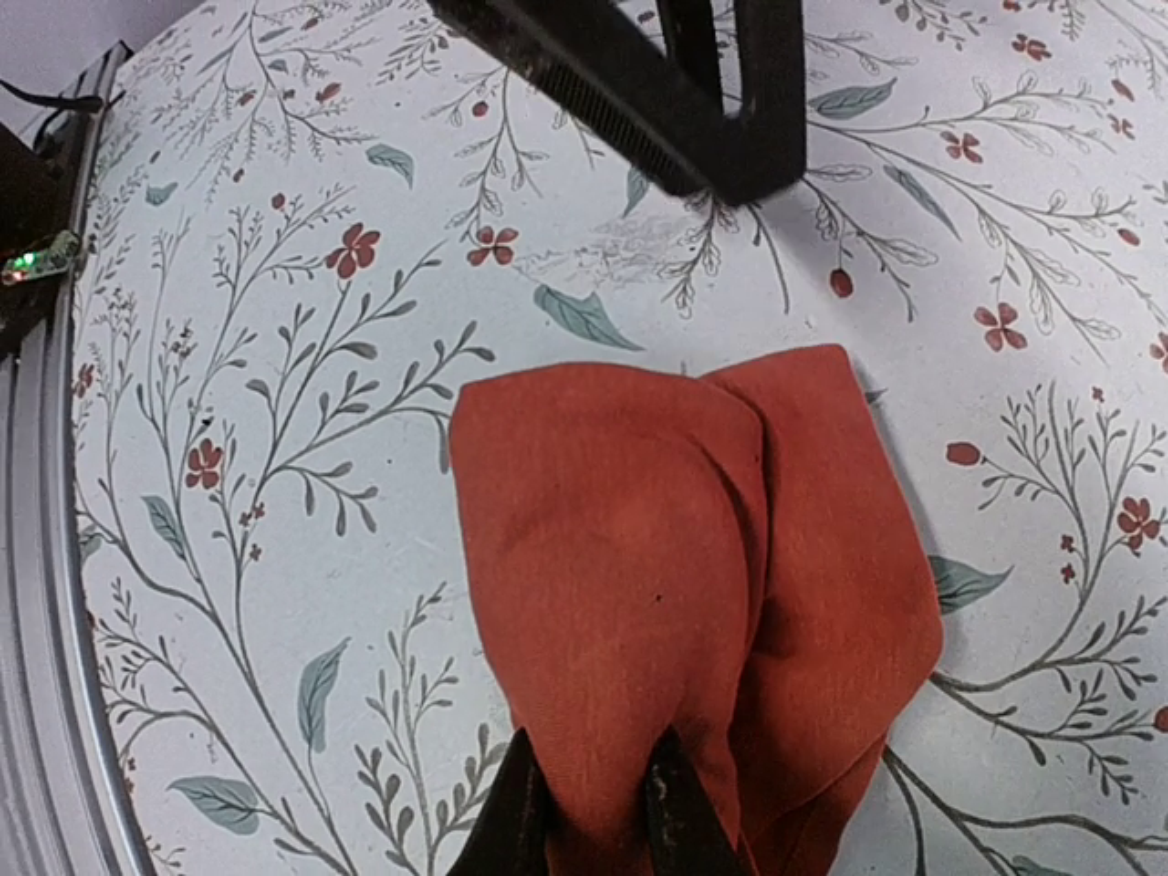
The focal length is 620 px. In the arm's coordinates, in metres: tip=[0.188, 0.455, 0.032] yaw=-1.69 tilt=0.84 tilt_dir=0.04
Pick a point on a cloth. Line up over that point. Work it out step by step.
Cloth: pixel (677, 548)
Where the gripper would land: (595, 751)
Error right in the image ≈ 0.015 m
Error up in the image ≈ 0.033 m
Image right, in the arm's axes = (cos(yaw), sin(yaw)) = (cos(-1.69), sin(-1.69)) = (-0.119, -0.993)
Image up, in the arm's axes = (-sin(yaw), cos(yaw)) = (0.993, -0.119)
Move = error right * image right + error up * image up = 0.015 * (-0.119, -0.993) + 0.033 * (0.993, -0.119) = (0.031, -0.019) m
Target = tip + move = (0.188, 0.455) + (0.031, -0.019) = (0.219, 0.436) m
Length of the move = sqrt(0.031^2 + (-0.019)^2) = 0.036 m
Lined up before the move (within 0.02 m)? 0.036 >= 0.02, so no
